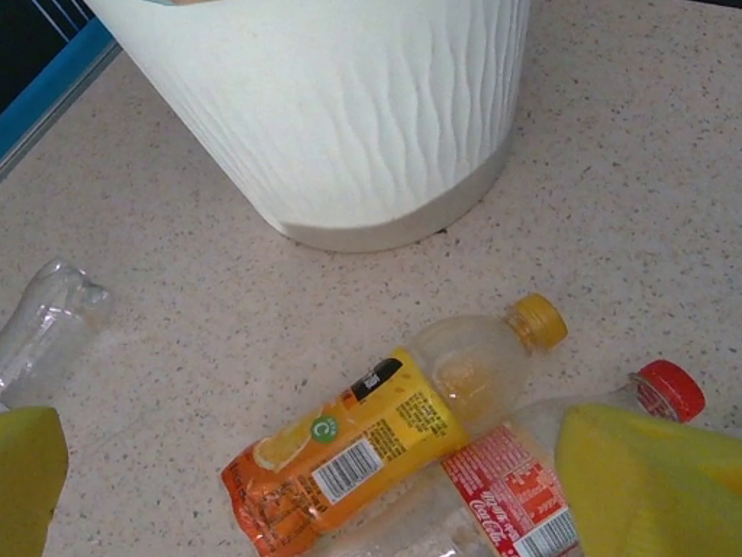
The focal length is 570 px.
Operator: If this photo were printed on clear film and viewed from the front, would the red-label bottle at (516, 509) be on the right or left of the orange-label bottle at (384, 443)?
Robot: right
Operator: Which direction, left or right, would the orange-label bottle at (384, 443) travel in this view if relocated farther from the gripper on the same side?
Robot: right
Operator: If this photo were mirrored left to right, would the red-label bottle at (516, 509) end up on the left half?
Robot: yes
